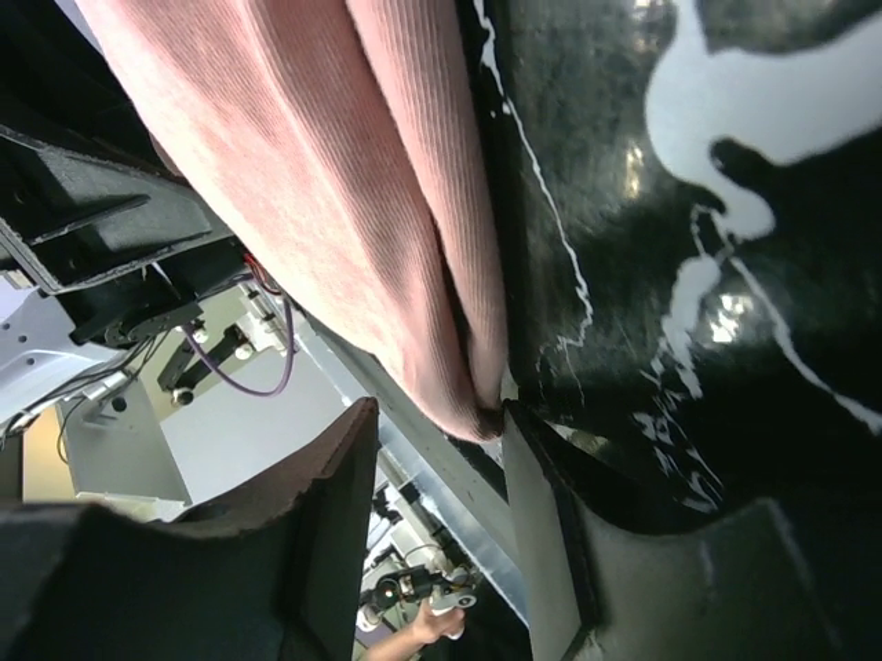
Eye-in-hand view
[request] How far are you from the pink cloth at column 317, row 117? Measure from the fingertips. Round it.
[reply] Roughly 9 cm.
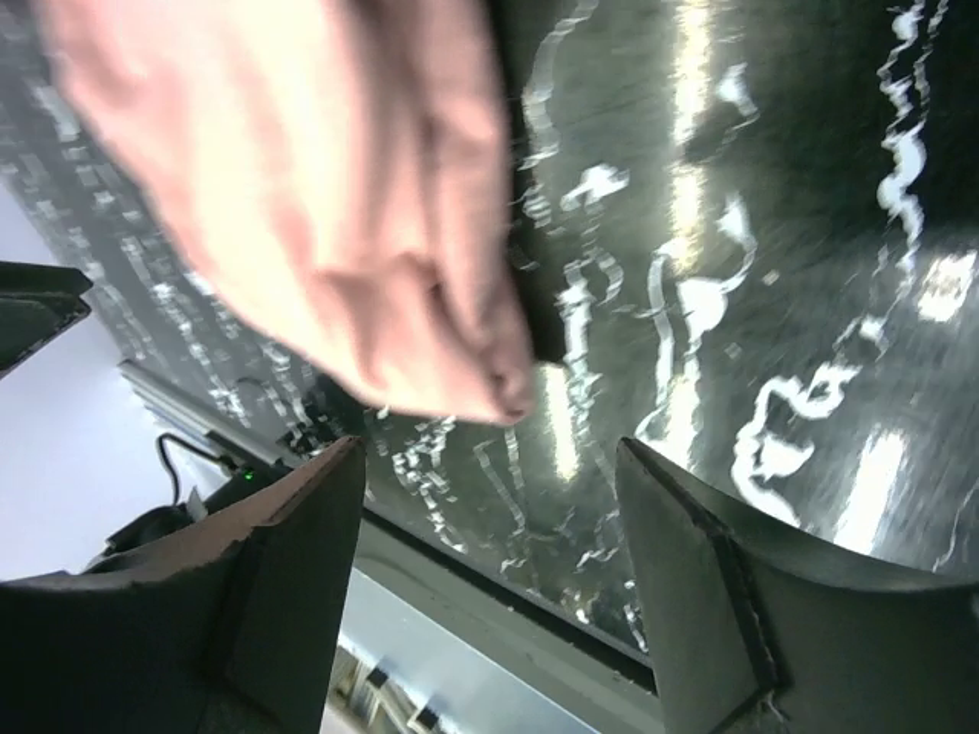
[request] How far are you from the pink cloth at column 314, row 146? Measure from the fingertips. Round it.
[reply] Roughly 11 cm.
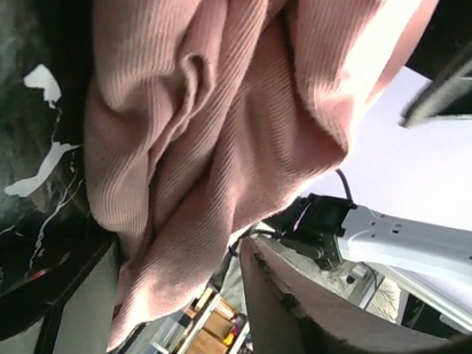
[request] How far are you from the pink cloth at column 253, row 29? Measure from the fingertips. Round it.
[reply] Roughly 9 cm.
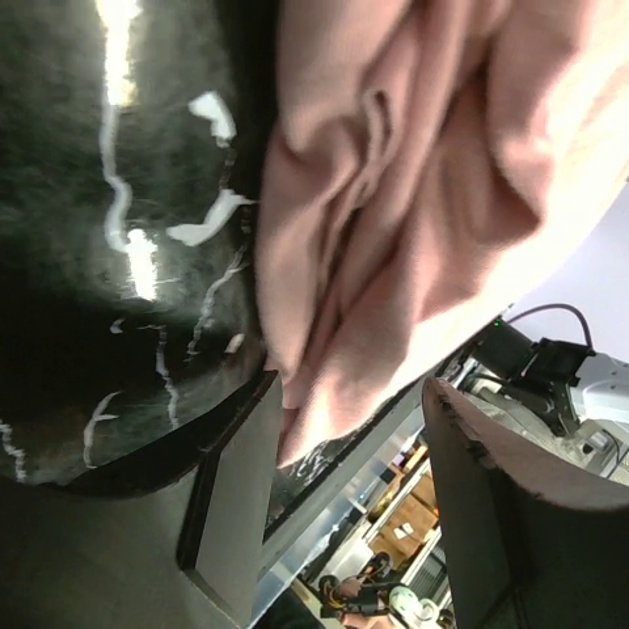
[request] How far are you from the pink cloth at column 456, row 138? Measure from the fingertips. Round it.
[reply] Roughly 8 cm.
